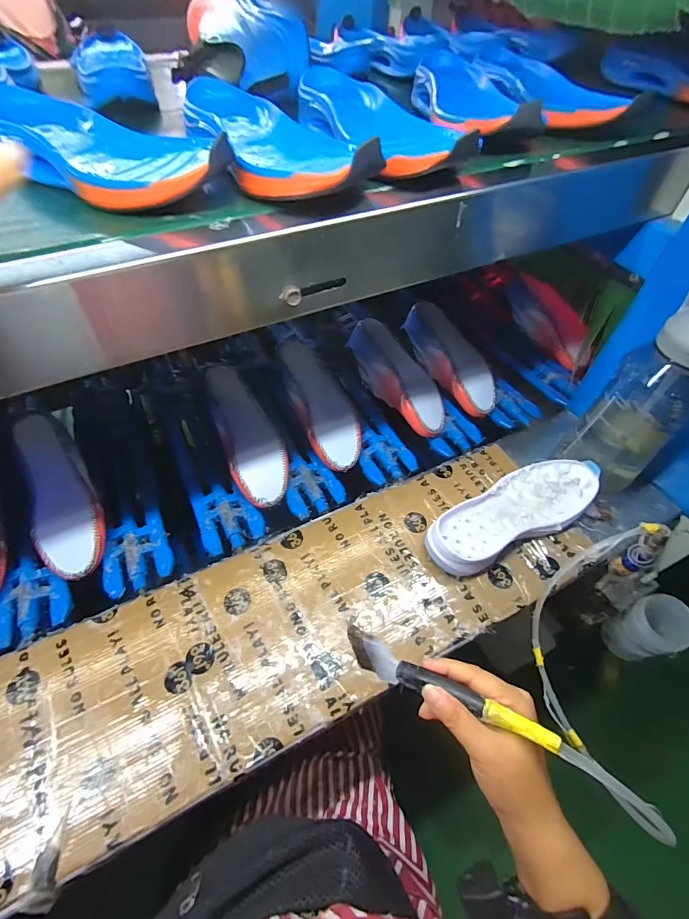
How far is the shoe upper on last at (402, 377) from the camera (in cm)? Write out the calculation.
Opposite edges: (352, 330), (442, 432)
True size ≈ 26.0 cm
Apparent size = sqrt((442 - 352)^2 + (432 - 330)^2) = 136 px
Focal length ≈ 400 px
Distance = focal length * true size / apparent size = 400 * 26.0 / 136 = 76.5 cm
